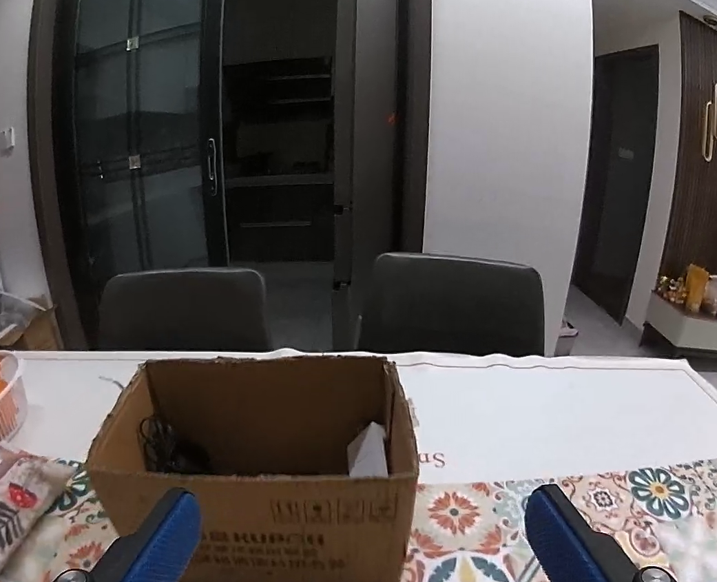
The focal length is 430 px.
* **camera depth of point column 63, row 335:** 5 ft
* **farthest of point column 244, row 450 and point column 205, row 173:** point column 205, row 173
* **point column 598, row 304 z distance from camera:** 10 ft
